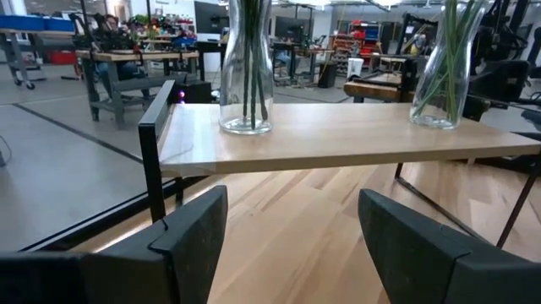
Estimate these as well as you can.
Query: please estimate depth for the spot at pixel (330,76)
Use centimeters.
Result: 433 centimeters
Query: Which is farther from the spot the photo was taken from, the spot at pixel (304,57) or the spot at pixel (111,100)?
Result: the spot at pixel (304,57)
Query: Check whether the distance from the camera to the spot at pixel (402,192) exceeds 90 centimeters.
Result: no
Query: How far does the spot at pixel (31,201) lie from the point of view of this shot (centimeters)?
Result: 185 centimeters
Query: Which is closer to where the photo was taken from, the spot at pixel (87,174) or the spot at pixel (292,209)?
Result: the spot at pixel (292,209)
